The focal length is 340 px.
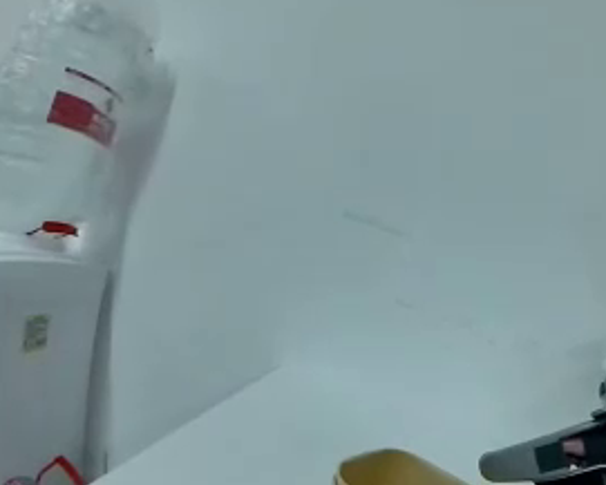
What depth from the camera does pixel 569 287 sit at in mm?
508

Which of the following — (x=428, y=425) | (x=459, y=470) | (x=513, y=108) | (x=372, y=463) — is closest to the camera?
(x=372, y=463)

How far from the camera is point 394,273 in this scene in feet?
1.94

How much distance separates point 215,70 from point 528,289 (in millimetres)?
778

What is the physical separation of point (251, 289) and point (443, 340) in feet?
1.22

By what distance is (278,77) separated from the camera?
72.1 centimetres

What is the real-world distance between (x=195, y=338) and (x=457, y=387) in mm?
523

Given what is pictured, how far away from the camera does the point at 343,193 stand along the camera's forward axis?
641 mm

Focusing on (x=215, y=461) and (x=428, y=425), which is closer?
(x=215, y=461)

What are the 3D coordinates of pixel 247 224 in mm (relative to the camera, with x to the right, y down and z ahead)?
(-106, -35, 678)

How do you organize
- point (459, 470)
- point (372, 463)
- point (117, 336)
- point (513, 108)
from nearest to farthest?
1. point (372, 463)
2. point (459, 470)
3. point (513, 108)
4. point (117, 336)

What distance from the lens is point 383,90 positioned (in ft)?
2.17

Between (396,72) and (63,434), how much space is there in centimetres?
103.3

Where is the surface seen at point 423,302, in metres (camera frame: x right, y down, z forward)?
(0.212, 0.100, 0.569)

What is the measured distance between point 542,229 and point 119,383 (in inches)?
36.95

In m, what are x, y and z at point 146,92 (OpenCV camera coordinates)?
(-0.354, -0.352, 0.785)

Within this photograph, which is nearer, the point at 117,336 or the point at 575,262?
the point at 575,262

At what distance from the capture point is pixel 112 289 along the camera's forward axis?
74.0cm

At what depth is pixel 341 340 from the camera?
0.59m

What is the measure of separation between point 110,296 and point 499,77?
3.029 ft

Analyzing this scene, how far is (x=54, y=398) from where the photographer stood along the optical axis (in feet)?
1.99

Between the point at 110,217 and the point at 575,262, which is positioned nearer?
the point at 575,262

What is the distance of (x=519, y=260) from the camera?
0.54 metres
